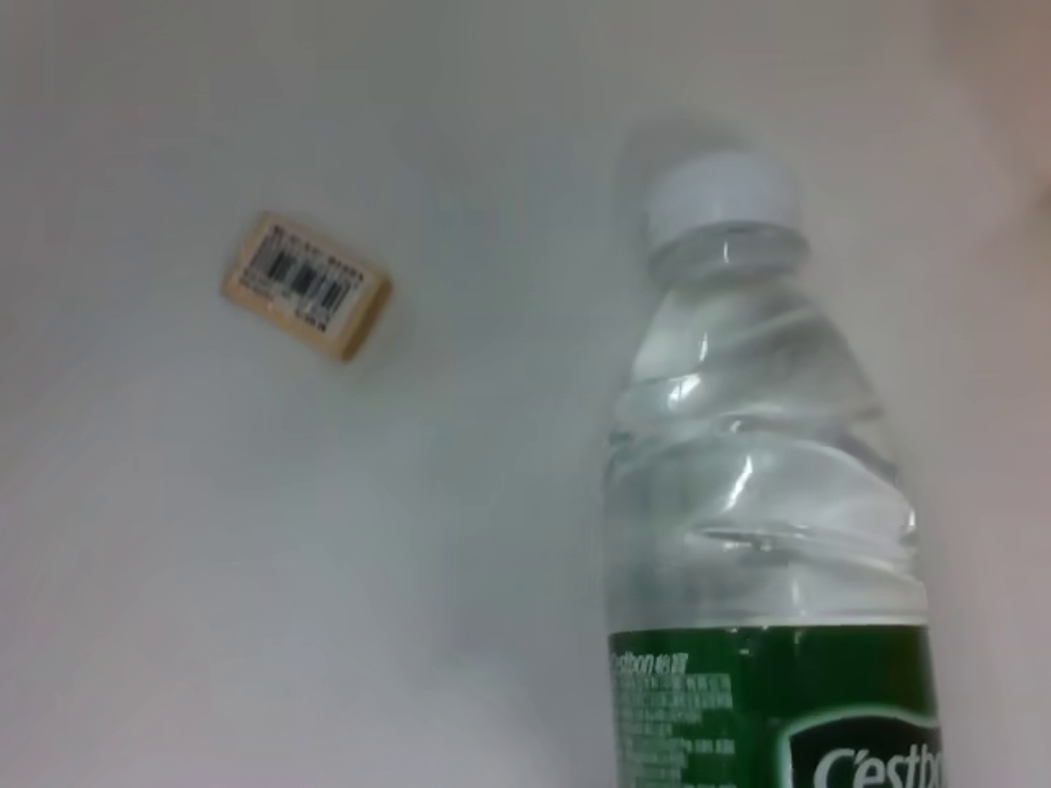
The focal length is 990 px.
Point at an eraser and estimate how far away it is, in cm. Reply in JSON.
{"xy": [289, 274], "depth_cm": 22.2}
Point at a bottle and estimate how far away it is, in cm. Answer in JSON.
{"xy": [767, 600], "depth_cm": 16.4}
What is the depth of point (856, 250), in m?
0.229
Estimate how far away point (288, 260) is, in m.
0.223
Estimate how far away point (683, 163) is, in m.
0.229
